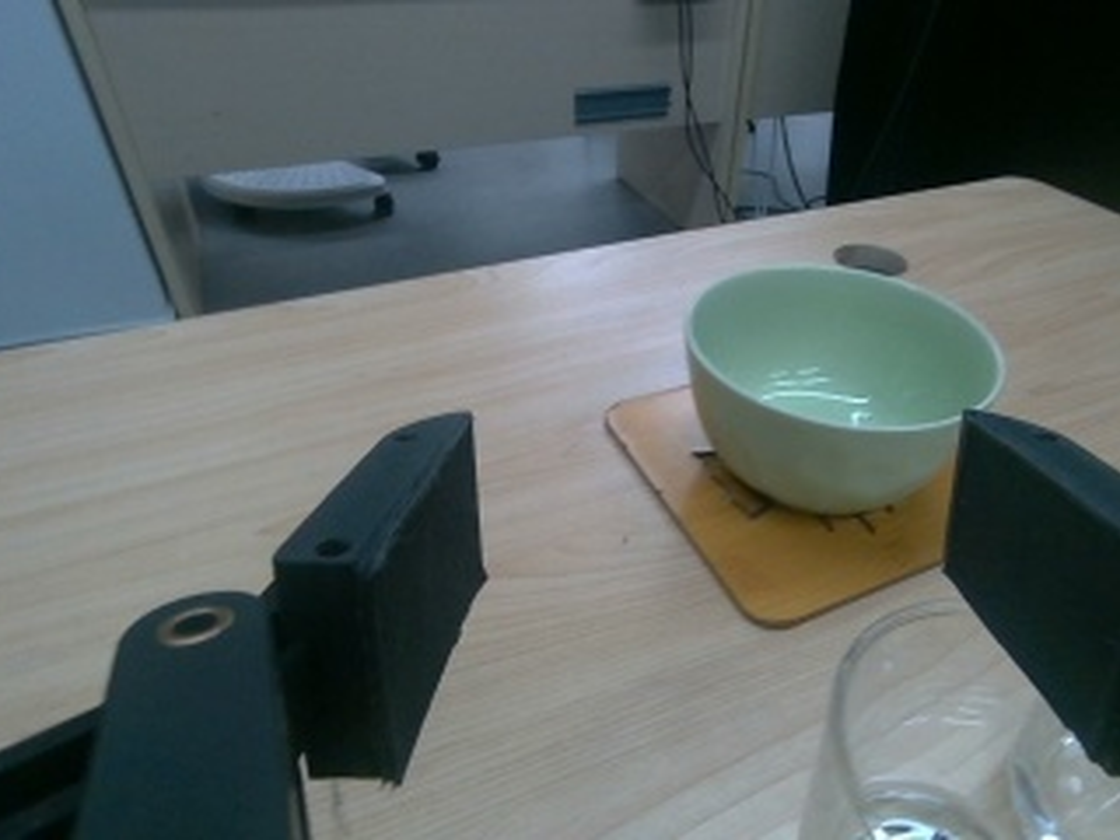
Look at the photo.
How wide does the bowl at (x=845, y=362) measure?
about 11.2 cm
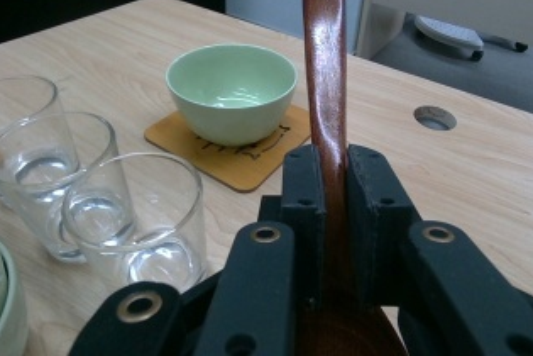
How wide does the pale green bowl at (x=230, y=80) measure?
about 10.2 cm
